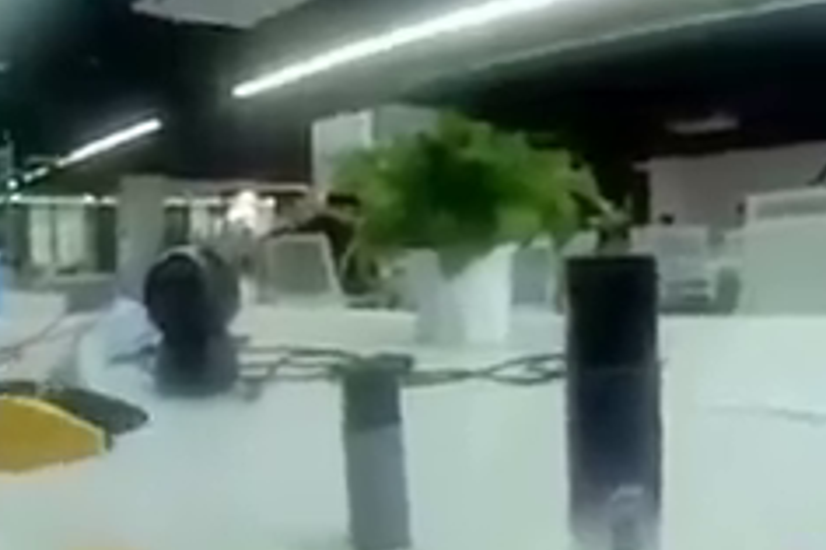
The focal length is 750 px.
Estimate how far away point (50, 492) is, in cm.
34.2
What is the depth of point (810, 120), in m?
4.93
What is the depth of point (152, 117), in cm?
505.1
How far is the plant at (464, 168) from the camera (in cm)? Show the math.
Physical span ≈ 18.8 cm
Opposite edges: (449, 113), (487, 251)
Span in pixels = √((487 − 449)² + (251 − 113)²) = 143 px
Distance from the camera = focal length × physical span / span in pixels = 750 × 18.8 / 143 = 98.6 cm
